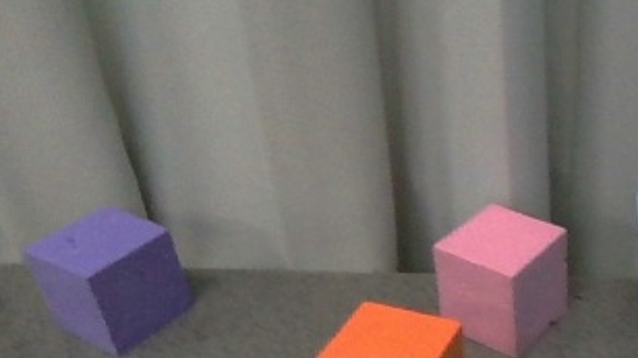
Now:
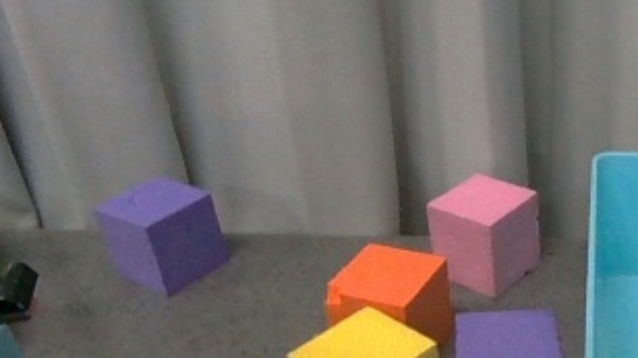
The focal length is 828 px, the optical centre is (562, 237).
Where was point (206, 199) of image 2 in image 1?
[163, 237]
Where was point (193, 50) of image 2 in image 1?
[146, 54]
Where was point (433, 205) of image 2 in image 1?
[442, 247]
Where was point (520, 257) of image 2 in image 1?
[546, 307]
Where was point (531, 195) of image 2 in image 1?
[559, 234]
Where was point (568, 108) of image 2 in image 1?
[598, 123]
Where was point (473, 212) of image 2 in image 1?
[491, 258]
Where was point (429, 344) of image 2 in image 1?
out of view
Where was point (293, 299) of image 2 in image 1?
out of view
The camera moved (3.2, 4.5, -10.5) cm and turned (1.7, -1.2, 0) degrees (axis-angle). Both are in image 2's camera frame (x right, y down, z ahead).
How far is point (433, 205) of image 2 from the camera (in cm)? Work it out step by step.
Same point in image 1: (442, 247)
Lens distortion: small
Corrected for the turn = (442, 247) rotated by (-1.7, 1.2, 0) degrees = (460, 272)
Disparity in y = 272 − 205 = 67 px
Pixels from centre = 272 − 237 = 35 px
Depth = (focal length × move down − pixels from centre × move ahead) ÷ disparity = (828 × 4.5 − 35 × (-10.5)) ÷ 67 = (3726 − (-367.5)) ÷ 67 = 4093.5 ÷ 67 = 61.1 cm
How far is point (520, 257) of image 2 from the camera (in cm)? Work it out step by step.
Same point in image 1: (546, 307)
Lens distortion: small
Corrected for the turn = (546, 307) rotated by (-1.7, 1.2, 0) degrees = (563, 332)
Disparity in y = 332 − 257 = 75 px
Pixels from centre = 332 − 237 = 95 px
Depth = (focal length × move down − pixels from centre × move ahead) ÷ disparity = (828 × 4.5 − 95 × (-10.5)) ÷ 75 = (3726 − (-997.5)) ÷ 75 = 4723.5 ÷ 75 = 63.0 cm
